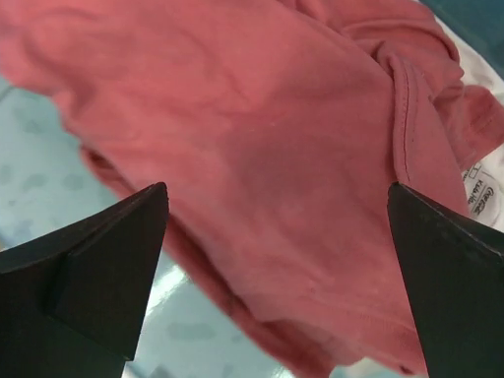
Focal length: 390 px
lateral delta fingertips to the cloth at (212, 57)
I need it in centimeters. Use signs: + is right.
-3.0
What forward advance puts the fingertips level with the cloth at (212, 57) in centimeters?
6.4
